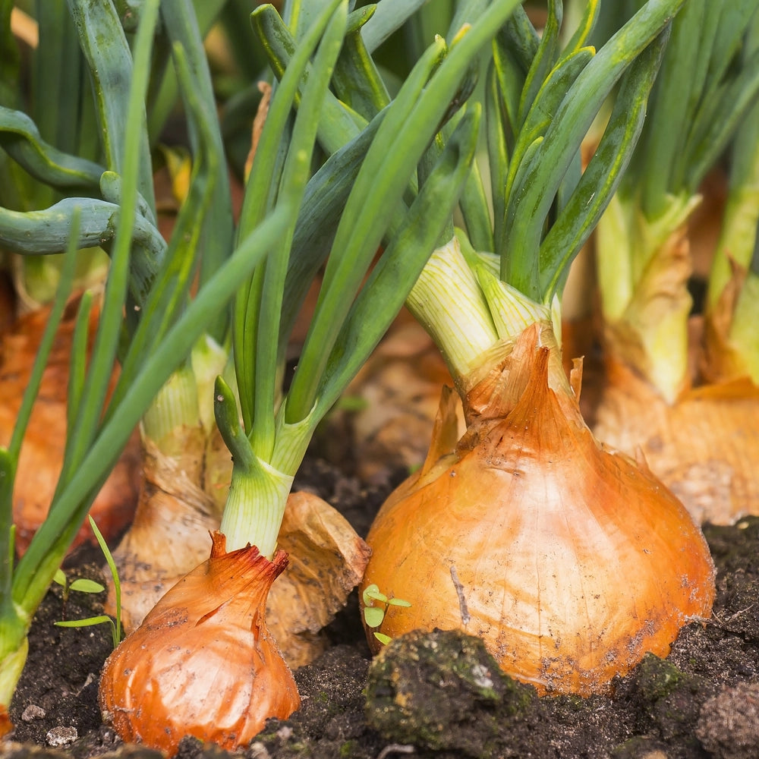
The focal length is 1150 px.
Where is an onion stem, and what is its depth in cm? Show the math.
Position in the image: (256, 508)
Opposite edges: (244, 547), (267, 464)
Apparent span = sqrt((267 - 244)^2 + (547 - 464)^2) = 86 px
True span ≈ 2.1 cm
Depth = focal length * true span / apparent span = 1150 * 2.1 / 86 = 28.1 cm
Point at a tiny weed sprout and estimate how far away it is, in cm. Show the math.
Position in the image: (94, 589)
Opposite edges: (88, 518), (114, 647)
Apparent span = sqrt((114 - 88)^2 + (647 - 518)^2) = 132 px
True span ≈ 3.2 cm
Depth = focal length * true span / apparent span = 1150 * 3.2 / 132 = 27.9 cm
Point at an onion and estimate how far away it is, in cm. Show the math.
Position in the image: (539, 536)
Opposite edges: (439, 417), (657, 654)
Apparent span = sqrt((657 - 439)^2 + (654 - 417)^2) = 322 px
True span ≈ 7.7 cm
Depth = focal length * true span / apparent span = 1150 * 7.7 / 322 = 27.5 cm
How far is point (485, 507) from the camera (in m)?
0.276
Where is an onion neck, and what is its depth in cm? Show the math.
Position in the image: (647, 290)
Opposite edges: (631, 199), (668, 402)
Apparent span = sqrt((668 - 631)^2 + (402 - 199)^2) = 206 px
True span ≈ 6.9 cm
Depth = focal length * true span / apparent span = 1150 * 6.9 / 206 = 38.5 cm
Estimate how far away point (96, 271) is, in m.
0.391
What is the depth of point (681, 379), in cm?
38.5
